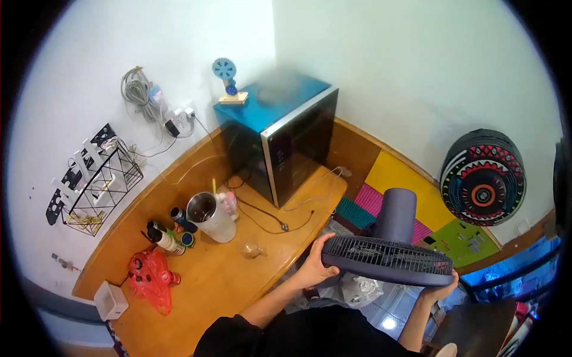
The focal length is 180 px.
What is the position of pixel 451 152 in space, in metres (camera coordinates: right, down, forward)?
(0.571, -0.110, 0.446)

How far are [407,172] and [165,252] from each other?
1.274 meters

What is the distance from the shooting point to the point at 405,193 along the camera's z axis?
1.449 feet

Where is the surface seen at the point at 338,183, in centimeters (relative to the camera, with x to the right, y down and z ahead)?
(26.6, -0.3, 96.8)

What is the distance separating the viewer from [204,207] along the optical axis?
27.68 inches

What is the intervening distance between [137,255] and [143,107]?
0.754 m

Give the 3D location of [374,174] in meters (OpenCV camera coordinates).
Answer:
(0.426, -0.046, 0.850)

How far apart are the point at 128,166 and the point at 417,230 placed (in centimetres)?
138.9

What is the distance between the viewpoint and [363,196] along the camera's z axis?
1.031 m

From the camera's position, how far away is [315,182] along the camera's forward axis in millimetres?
964

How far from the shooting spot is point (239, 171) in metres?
1.000

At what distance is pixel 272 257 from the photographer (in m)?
0.786

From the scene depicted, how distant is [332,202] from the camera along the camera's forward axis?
2.995 feet

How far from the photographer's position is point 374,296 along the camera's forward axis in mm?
966

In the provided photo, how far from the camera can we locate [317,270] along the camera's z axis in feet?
1.178
